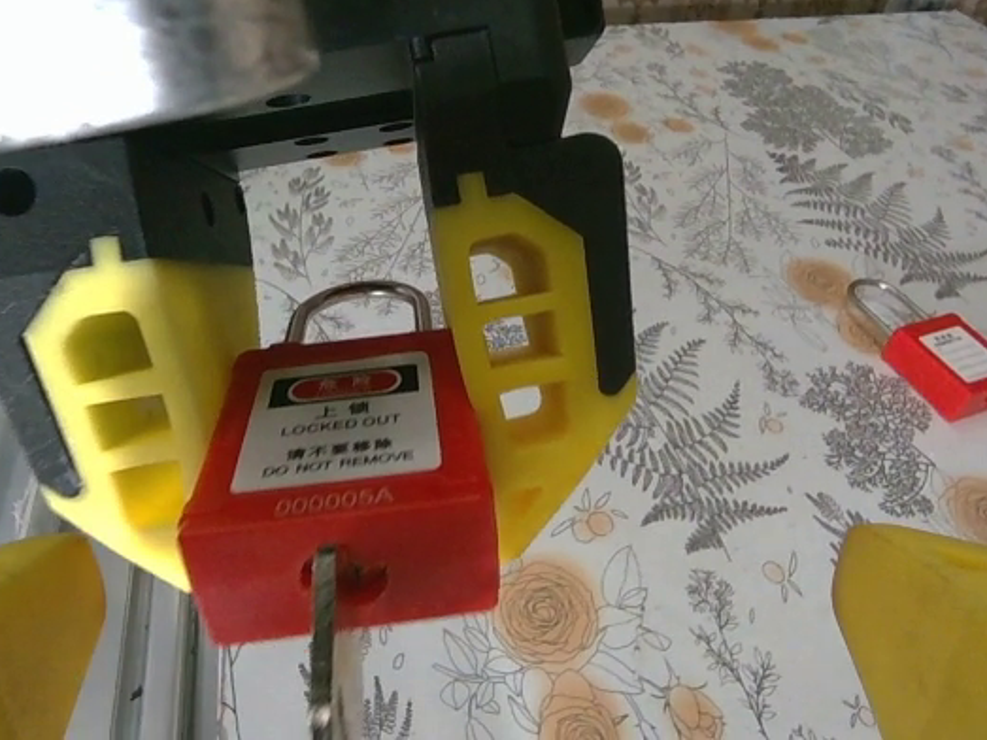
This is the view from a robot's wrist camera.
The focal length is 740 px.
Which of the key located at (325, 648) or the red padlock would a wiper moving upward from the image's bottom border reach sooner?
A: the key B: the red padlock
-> A
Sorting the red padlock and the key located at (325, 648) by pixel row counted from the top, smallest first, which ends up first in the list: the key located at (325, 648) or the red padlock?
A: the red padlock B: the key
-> A
